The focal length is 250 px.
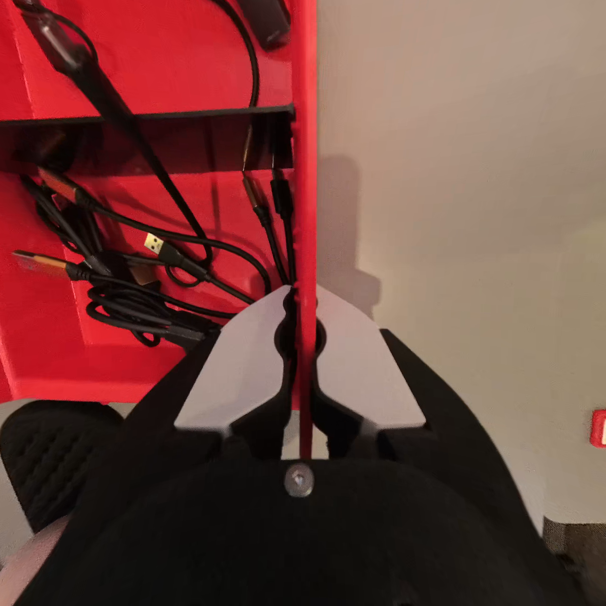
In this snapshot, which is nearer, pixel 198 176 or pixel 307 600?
pixel 307 600

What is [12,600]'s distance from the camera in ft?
0.610

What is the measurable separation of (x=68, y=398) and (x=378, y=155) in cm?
26.9

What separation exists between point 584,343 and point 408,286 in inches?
6.57

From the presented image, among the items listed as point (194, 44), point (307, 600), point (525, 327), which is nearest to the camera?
point (307, 600)

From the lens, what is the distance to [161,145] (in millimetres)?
125

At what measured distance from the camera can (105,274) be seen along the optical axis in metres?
0.166

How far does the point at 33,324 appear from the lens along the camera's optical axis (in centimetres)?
17.5

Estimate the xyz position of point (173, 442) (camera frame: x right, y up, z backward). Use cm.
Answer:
(-3.1, -3.3, -6.1)

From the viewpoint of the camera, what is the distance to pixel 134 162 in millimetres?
146

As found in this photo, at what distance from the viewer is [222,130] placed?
0.110 meters

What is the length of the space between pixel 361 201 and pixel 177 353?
180 mm

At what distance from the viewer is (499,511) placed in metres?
0.049

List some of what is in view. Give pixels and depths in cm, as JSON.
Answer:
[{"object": "black divider", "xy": [196, 115], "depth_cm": 9.6}, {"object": "red bin", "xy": [164, 82], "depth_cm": 16.4}]

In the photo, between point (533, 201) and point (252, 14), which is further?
point (533, 201)

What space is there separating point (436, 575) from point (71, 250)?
0.256m

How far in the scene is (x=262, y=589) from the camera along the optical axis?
0.038m

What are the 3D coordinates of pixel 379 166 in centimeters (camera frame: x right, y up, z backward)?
(5.1, 9.2, -17.1)
